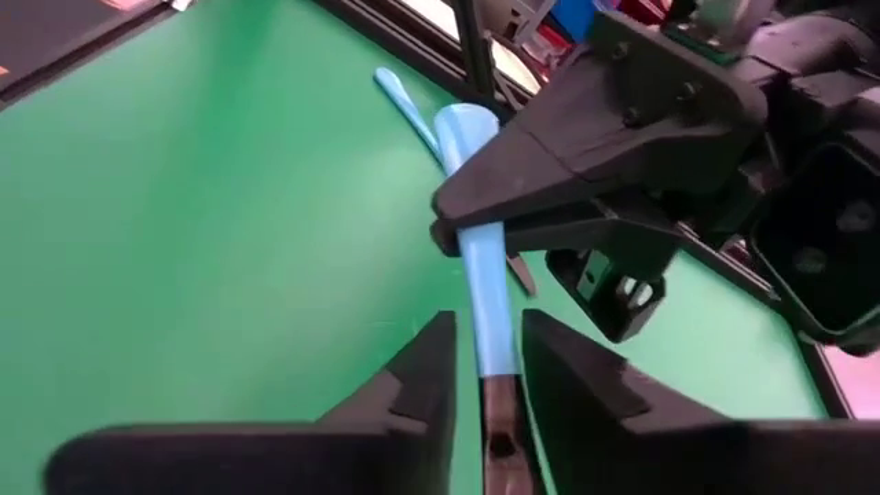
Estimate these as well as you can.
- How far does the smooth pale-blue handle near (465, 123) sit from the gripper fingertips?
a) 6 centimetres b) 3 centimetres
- a
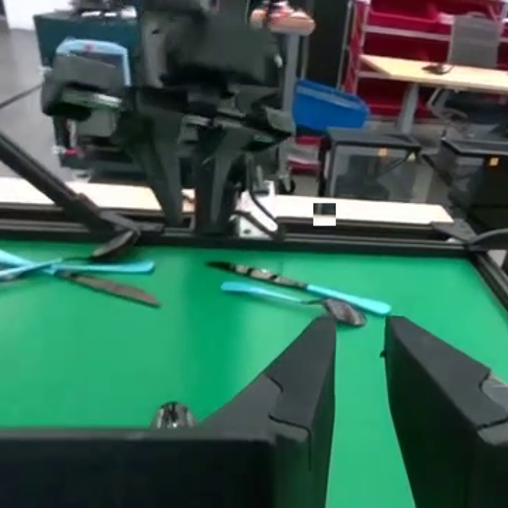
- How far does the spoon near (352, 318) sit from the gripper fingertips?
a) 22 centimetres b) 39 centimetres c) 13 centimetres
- b
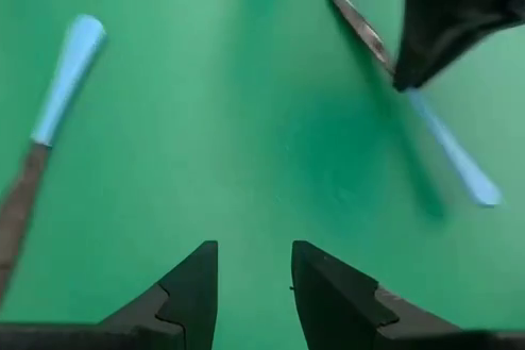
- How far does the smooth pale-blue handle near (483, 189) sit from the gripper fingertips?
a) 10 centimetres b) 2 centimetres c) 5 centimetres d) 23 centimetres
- d
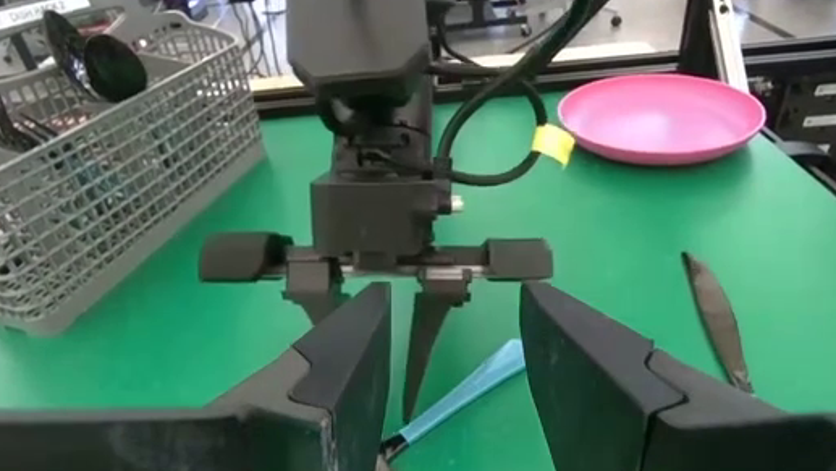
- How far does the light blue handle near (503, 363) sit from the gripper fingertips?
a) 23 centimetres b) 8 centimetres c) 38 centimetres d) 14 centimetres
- a
